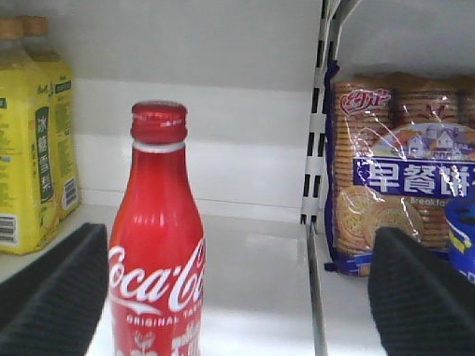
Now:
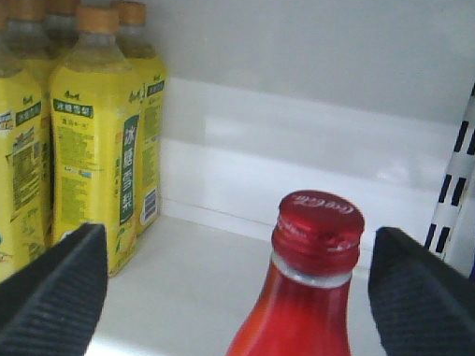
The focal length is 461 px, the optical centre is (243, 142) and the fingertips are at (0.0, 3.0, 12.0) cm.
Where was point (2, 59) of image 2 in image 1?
out of view
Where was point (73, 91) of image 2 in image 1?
out of view
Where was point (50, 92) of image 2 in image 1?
out of view
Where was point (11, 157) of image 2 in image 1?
out of view
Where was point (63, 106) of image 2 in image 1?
out of view
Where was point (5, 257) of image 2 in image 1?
out of view
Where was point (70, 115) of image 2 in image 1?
out of view
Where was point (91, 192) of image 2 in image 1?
[11, 175]
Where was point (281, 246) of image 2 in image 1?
[136, 132]
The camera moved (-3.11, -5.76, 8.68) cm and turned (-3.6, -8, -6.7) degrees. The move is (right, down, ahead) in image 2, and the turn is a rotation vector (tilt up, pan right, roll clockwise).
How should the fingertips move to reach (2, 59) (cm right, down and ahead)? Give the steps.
In image 1: out of view, so can't triangulate
Estimated depth ≈ 30.2 cm
Right of the camera = (x - centre x) · depth / focal length = (2 - 243) · 30.2 / 461 = -15.8 cm
Down from the camera = (y - centre y) · depth / focal length = (59 - 142) · 30.2 / 461 = -5.4 cm
Offset = (right, down, depth) - fingertips = (-15.8, -5.4, 30.2) - (0.0, 3.0, 12.0) = (-15.8, -8.4, 18.2) cm
Between the fingers? no
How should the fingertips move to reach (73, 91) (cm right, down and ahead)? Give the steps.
In image 1: out of view, so can't triangulate
Estimated depth ≈ 33.0 cm
Right of the camera = (x - centre x) · depth / focal length = (73 - 243) · 33.0 / 461 = -12.2 cm
Down from the camera = (y - centre y) · depth / focal length = (91 - 142) · 33.0 / 461 = -3.7 cm
Offset = (right, down, depth) - fingertips = (-12.2, -3.7, 33.0) - (0.0, 3.0, 12.0) = (-12.2, -6.7, 21.0) cm
Between the fingers? no
